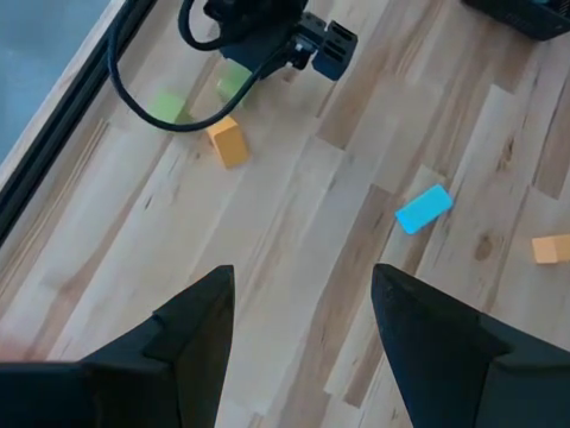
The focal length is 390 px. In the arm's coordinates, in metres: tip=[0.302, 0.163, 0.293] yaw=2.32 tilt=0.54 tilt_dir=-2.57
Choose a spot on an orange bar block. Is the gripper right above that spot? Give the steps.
Orange bar block: pixel (557, 249)
Where the gripper would land: (254, 288)
Error right in the image: about 0.337 m
Error up in the image: about 0.041 m
Image right, in the arm's axes = (cos(yaw), sin(yaw)) = (cos(2.32), sin(2.32)) = (-0.681, 0.732)
Image up, in the arm's axes = (-sin(yaw), cos(yaw)) = (-0.732, -0.681)
Move = error right * image right + error up * image up = 0.337 * (-0.681, 0.732) + 0.041 * (-0.732, -0.681) = (-0.260, 0.219) m
New position = tip + move = (0.302, 0.163) + (-0.260, 0.219) = (0.042, 0.382) m
Length of the move = sqrt((-0.260)^2 + 0.219^2) = 0.340 m
Lined up (within 0.02 m)? 0.340 >= 0.02, so no
